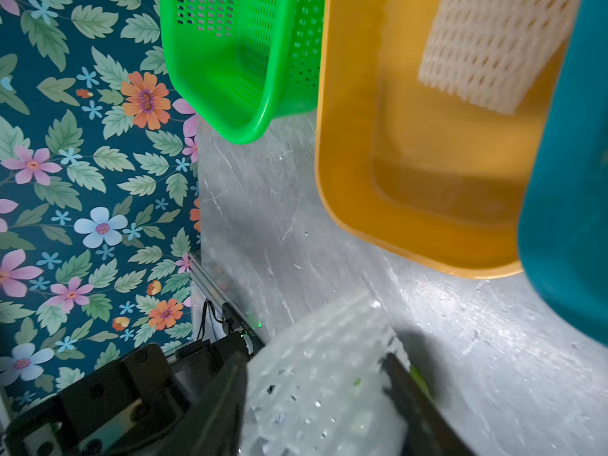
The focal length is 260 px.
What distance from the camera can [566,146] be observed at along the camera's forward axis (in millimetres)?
81

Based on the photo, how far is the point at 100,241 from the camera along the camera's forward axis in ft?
1.882

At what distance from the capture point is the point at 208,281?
0.620 meters

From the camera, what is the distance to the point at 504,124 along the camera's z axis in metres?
0.168

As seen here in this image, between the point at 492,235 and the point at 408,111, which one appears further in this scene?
the point at 408,111

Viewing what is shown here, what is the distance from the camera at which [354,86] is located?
0.208 m

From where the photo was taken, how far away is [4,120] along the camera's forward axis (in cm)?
42.0

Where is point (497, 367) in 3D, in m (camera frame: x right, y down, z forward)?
(0.151, 0.101, 0.200)

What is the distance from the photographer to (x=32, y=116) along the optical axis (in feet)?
1.442

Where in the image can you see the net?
[316,399]

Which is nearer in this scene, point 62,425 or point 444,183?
point 62,425

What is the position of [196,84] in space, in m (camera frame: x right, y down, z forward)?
(-0.140, -0.175, 0.329)

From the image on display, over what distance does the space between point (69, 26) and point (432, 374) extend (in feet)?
2.341

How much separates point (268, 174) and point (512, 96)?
29.1 centimetres

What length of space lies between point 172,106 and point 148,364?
55.6cm

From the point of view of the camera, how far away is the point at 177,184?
2.096ft

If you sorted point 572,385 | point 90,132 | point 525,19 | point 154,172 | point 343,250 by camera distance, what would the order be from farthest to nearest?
point 154,172 > point 90,132 > point 343,250 > point 572,385 > point 525,19

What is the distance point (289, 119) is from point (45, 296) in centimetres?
62.7
